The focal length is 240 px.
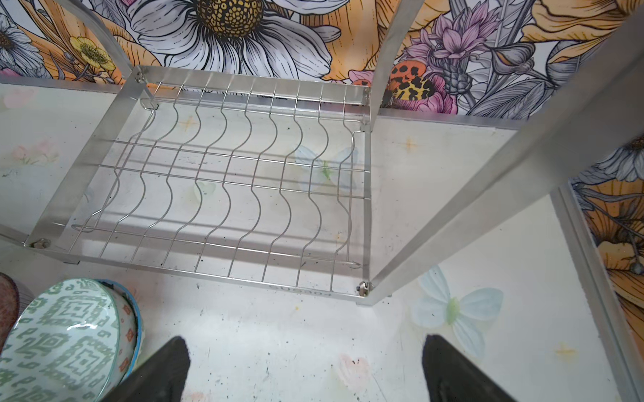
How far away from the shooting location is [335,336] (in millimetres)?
279

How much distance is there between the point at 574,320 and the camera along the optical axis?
0.307 meters

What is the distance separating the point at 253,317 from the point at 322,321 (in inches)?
3.20

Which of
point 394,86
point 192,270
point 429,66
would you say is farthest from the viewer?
point 394,86

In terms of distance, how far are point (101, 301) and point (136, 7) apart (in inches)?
15.34

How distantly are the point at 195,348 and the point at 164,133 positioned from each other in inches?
12.60

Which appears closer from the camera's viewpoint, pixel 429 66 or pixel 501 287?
pixel 501 287

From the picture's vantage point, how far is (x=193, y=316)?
27.6 centimetres

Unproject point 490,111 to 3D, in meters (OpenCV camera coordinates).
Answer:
(0.305, -0.152, 0.473)

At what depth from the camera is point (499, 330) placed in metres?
0.296

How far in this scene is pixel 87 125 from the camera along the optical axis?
0.397 meters

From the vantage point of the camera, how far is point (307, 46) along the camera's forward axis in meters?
0.389

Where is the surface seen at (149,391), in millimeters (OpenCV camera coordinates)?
(-50, 51, 65)

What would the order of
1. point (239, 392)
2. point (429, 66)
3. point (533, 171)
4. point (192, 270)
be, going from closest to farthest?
point (533, 171)
point (239, 392)
point (192, 270)
point (429, 66)

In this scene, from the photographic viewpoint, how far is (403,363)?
27.2 centimetres

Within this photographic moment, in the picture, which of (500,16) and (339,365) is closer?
(339,365)

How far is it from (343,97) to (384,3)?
118mm

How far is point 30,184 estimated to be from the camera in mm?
341

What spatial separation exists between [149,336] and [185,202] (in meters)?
0.165

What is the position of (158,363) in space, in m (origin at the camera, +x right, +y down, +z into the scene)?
(-0.052, 0.048, 0.072)

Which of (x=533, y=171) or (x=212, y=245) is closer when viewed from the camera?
(x=533, y=171)

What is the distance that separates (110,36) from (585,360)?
0.697m

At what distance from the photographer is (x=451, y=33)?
0.366 m
